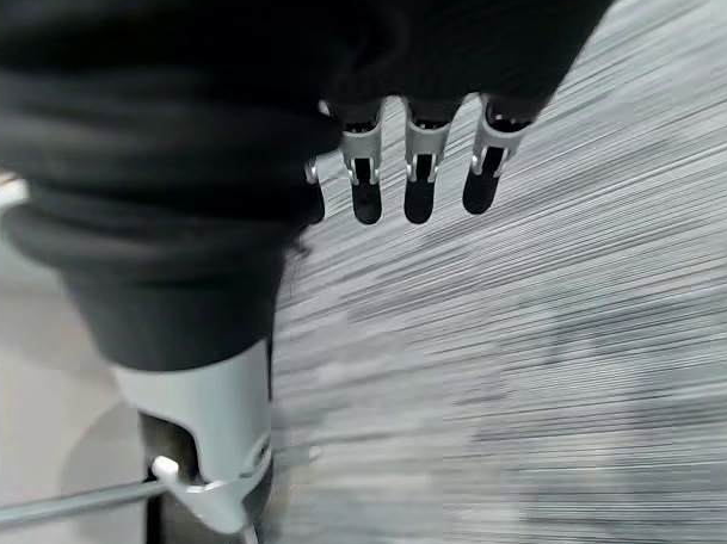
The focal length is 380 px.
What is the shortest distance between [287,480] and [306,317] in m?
0.335

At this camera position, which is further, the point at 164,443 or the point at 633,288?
the point at 633,288

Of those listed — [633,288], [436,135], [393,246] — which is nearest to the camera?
[436,135]

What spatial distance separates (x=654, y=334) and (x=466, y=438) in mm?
292

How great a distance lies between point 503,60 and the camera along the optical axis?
6.5 centimetres

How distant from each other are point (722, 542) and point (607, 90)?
23.83 inches

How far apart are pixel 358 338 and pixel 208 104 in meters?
0.706

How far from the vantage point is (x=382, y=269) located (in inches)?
29.12

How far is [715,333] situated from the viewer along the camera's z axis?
46.5cm

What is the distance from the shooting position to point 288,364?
0.818 metres

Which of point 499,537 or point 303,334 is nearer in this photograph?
point 499,537

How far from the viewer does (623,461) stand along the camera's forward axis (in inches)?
18.99

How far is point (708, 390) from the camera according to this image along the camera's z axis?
0.456m

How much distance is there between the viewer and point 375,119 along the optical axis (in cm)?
13.0

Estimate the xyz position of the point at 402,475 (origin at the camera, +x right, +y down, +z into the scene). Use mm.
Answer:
(67, 345, 630)

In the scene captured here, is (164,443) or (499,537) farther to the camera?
(499,537)

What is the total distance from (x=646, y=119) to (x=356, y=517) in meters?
0.775

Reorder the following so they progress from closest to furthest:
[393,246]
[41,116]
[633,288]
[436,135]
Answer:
1. [41,116]
2. [436,135]
3. [633,288]
4. [393,246]

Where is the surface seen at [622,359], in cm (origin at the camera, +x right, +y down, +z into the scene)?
(33.9, 11.6, 50.7)

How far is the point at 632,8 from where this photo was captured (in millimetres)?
609

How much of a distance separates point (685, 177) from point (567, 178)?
138 millimetres

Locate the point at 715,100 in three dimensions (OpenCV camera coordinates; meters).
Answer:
(0.461, -0.224, 0.521)

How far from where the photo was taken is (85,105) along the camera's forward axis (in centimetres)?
4.2
